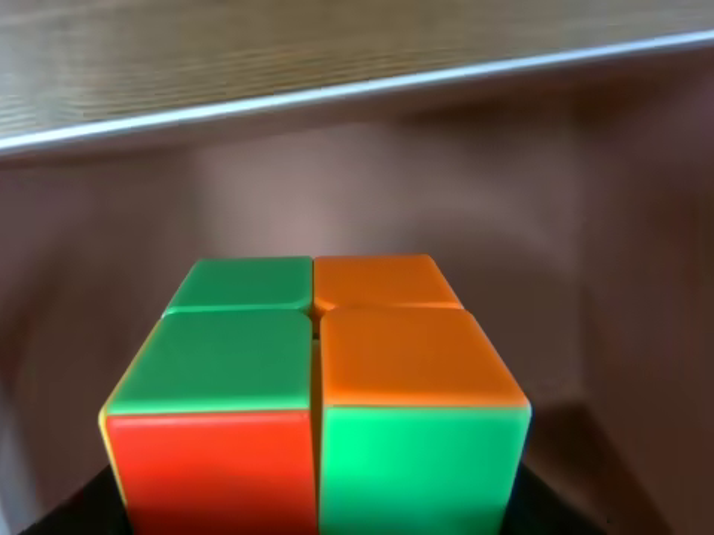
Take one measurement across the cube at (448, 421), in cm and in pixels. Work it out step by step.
Physical size ≈ 2.4 cm
Edge pixels: (323, 421), (528, 421)
Size in the image = 528 - 323 = 205 px
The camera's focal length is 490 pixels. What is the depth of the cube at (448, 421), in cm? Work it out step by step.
Distance = focal length × physical size / size in the image = 490 × 2.4 / 205 = 5.7 cm
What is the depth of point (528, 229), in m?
0.20
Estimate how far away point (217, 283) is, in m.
0.09
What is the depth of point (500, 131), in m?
0.19
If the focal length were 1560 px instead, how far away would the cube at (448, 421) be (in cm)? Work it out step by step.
Distance = focal length × physical size / size in the image = 1560 × 2.4 / 205 = 18.3 cm
